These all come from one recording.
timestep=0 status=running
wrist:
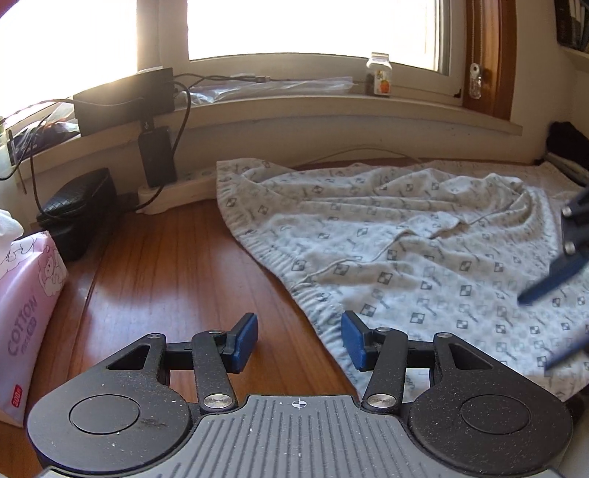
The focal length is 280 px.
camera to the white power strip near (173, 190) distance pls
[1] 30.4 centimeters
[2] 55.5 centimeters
1
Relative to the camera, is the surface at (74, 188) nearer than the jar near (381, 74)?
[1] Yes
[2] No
1
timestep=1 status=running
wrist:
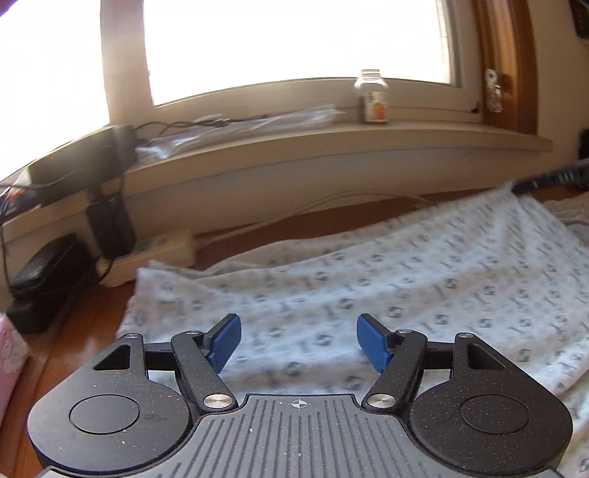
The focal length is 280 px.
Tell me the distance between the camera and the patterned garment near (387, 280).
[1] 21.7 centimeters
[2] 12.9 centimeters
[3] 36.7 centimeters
1
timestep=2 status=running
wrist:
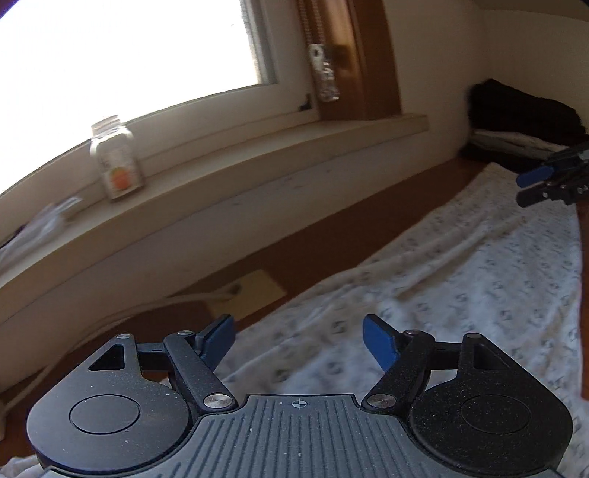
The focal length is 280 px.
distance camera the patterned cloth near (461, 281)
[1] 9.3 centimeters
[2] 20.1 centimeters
2
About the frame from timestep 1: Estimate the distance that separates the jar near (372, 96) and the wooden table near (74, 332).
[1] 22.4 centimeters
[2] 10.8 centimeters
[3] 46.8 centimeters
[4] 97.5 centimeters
3
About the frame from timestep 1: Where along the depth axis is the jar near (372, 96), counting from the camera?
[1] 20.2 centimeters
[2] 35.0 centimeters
2
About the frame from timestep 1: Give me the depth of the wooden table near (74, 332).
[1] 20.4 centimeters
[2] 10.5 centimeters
1
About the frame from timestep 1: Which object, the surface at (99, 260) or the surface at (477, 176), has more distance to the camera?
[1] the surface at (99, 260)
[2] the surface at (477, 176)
2
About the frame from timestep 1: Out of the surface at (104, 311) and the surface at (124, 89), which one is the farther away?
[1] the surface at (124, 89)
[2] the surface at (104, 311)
1
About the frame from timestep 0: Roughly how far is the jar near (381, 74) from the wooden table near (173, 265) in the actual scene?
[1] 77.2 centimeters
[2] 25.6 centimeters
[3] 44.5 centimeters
3
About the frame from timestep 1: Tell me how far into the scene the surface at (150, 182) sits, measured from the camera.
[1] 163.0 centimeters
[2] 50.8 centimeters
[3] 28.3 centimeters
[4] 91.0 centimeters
3
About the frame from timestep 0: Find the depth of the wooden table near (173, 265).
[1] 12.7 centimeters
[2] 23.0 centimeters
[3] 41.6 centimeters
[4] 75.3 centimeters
2
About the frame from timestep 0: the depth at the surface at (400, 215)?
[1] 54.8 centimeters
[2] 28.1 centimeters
2
